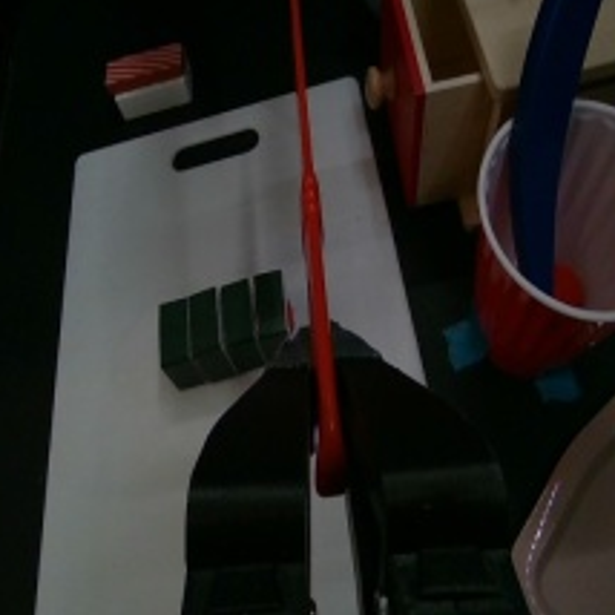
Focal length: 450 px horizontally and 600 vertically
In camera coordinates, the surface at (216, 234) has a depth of 0.382 metres.
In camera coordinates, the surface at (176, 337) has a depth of 0.308 metres.
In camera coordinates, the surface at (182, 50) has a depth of 0.435 metres.
